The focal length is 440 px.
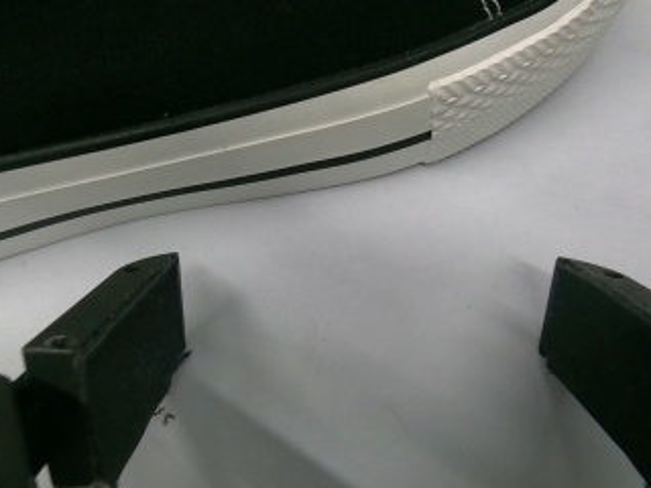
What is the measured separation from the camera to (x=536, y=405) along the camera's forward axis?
12.4 cm

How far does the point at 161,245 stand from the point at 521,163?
0.419 ft

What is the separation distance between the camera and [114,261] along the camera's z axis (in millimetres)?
147

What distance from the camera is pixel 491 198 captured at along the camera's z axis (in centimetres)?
15.1

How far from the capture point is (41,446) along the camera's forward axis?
2.48 inches

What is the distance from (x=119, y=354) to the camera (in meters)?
0.070

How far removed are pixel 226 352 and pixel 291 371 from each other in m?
0.020

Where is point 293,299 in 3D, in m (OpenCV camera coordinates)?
(-0.010, 0.017, 0.138)

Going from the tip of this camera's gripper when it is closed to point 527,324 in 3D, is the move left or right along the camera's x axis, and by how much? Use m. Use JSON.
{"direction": "right", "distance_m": 0.054}

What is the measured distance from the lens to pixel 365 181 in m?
0.155

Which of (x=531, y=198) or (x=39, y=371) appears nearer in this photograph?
(x=39, y=371)

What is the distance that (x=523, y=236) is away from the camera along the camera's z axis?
0.144 metres

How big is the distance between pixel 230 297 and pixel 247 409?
0.034m

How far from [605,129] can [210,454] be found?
0.562ft

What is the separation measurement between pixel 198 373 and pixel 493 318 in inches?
3.50

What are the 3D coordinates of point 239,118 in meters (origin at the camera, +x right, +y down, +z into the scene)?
(-0.024, -0.035, 0.122)

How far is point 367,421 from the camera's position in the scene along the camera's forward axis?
12.4cm

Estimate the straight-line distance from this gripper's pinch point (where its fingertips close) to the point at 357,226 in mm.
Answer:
37

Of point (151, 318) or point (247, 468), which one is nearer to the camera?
point (151, 318)

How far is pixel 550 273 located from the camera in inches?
5.48

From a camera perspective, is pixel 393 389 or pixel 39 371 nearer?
pixel 39 371

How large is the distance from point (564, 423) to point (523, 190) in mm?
74

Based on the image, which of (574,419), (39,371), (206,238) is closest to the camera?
(39,371)

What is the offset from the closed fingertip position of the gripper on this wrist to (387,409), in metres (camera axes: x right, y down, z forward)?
(0.010, 0.040, 0.013)

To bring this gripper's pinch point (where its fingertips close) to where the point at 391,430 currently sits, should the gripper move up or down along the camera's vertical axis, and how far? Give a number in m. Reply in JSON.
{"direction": "down", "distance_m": 0.045}

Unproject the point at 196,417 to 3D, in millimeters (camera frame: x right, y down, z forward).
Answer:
(-37, 50, 125)

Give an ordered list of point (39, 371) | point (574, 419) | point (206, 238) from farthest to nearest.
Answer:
point (206, 238) → point (574, 419) → point (39, 371)
